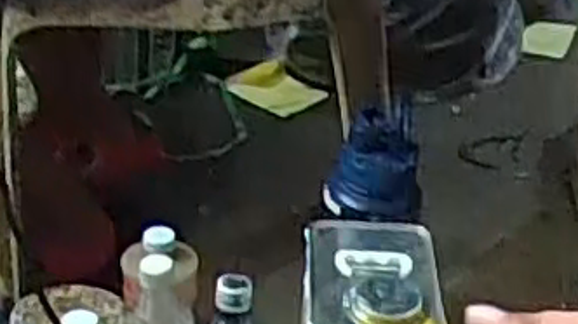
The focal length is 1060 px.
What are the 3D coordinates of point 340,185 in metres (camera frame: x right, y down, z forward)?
(0.046, 0.021, 0.946)

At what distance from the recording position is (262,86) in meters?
1.618

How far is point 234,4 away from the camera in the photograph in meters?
0.942

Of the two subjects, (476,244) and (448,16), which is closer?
(476,244)

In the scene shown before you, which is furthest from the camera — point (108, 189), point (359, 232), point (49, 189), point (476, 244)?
point (476, 244)

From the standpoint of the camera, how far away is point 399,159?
3.014 feet

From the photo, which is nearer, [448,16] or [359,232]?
[359,232]

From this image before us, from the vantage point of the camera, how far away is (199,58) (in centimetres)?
159.3

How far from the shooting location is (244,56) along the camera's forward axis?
163.0cm

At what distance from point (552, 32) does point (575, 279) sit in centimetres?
65.0

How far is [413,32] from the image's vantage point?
159.6 centimetres

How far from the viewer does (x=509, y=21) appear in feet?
5.741

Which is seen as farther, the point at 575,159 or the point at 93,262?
the point at 575,159

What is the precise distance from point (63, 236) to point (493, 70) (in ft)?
2.699

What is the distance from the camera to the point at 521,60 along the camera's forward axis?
5.717 ft

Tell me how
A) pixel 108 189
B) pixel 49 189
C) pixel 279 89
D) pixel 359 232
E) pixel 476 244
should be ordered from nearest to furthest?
pixel 359 232, pixel 49 189, pixel 108 189, pixel 476 244, pixel 279 89

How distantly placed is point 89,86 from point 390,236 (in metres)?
0.625

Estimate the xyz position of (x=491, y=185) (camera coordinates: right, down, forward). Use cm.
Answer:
(27.5, 3.2, 142.1)

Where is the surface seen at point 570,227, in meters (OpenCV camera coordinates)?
(0.361, 0.084, 1.340)

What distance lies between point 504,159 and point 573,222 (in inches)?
5.92

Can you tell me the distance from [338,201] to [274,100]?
0.689m

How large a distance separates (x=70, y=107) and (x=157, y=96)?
267mm

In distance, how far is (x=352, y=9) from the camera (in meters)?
0.981
